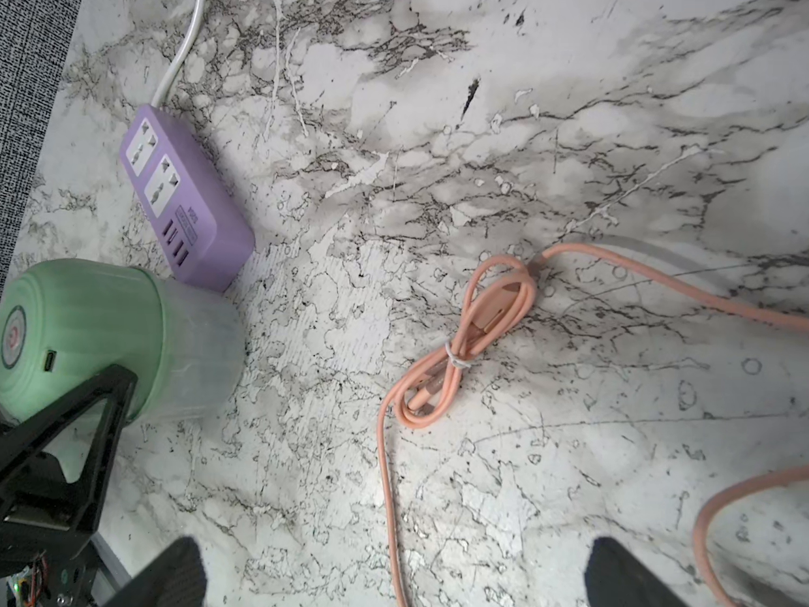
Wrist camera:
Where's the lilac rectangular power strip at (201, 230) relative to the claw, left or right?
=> Should be left.
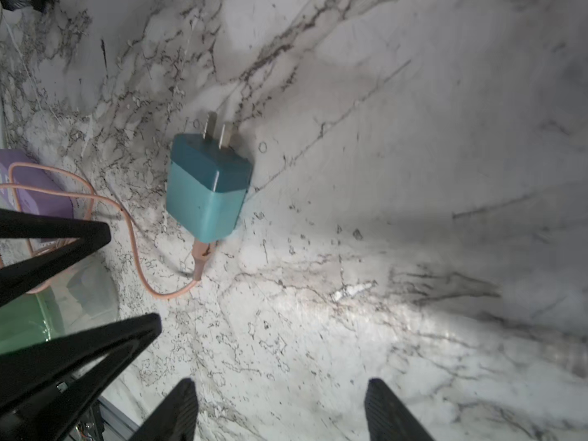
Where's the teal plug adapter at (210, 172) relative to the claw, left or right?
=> Should be left.
